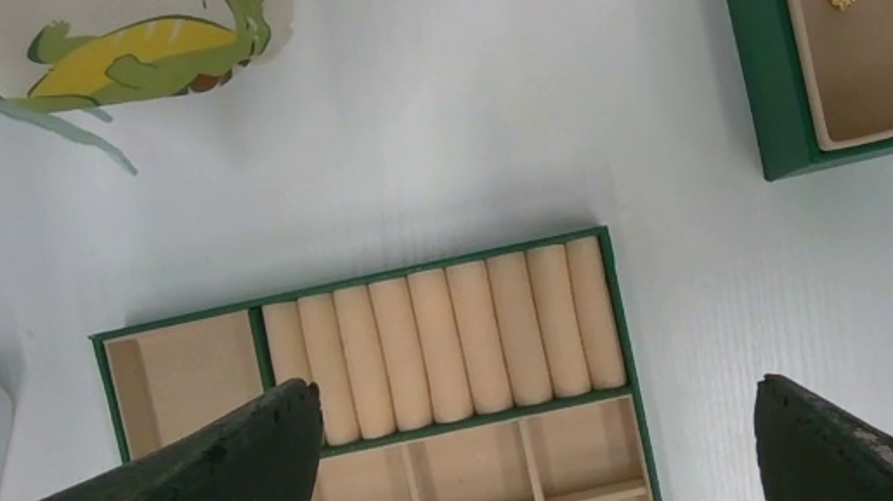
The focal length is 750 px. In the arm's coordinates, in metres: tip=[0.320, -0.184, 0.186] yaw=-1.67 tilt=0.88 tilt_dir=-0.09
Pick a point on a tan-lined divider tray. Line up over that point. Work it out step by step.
Tan-lined divider tray: pixel (630, 406)
Spot straight below the gripper: (544, 348)
Gap right in the image ≈ 0.036 m
Gap up in the image ≈ -0.026 m
Image right, in the arm's axes = (cos(yaw), sin(yaw)) = (cos(-1.67), sin(-1.67)) = (-0.099, -0.995)
Image up, in the arm's axes = (-sin(yaw), cos(yaw)) = (0.995, -0.099)
Move = gap right × image right + gap up × image up = 0.036 × (-0.099, -0.995) + (-0.026) × (0.995, -0.099) = (-0.029, -0.033) m
Goal = tip + move = (0.320, -0.184) + (-0.029, -0.033) = (0.291, -0.217) m
Distance to move = √((-0.029)² + (-0.033)²) = 0.044 m
Lined up already (within 0.02 m)? 0.044 ≥ 0.02, so no
